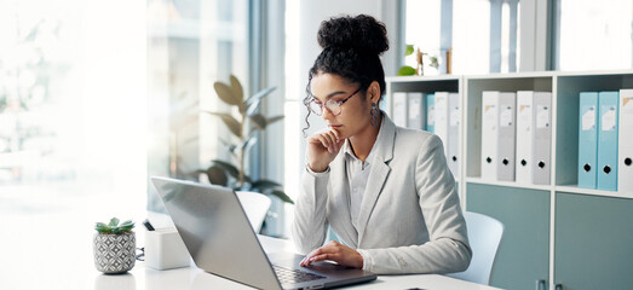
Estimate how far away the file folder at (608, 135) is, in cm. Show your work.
Edges: (608, 91), (606, 190)
Physical size ≈ 37.9 cm
Apparent size = √((608 - 606)² + (190 - 91)²) = 99 px
Focal length ≈ 670 px
Distance from the camera = focal length × physical size / apparent size = 670 × 37.9 / 99 = 256.5 cm
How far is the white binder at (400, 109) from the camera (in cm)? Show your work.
Edges: (400, 92), (399, 126)
Physical size ≈ 16.4 cm
Apparent size = √((400 - 399)² + (126 - 92)²) = 34 px
Distance from the camera = focal length × physical size / apparent size = 670 × 16.4 / 34 = 323.2 cm
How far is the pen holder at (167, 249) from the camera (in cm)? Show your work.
Edges: (144, 257), (191, 257)
Physical size ≈ 11.6 cm
Apparent size = 191 - 144 = 47 px
Distance from the camera = focal length × physical size / apparent size = 670 × 11.6 / 47 = 165.4 cm
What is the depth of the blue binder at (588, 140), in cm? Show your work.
Edges: (589, 92), (587, 188)
Physical size ≈ 37.9 cm
Apparent size = √((589 - 587)² + (188 - 92)²) = 96 px
Distance from the camera = focal length × physical size / apparent size = 670 × 37.9 / 96 = 264.5 cm
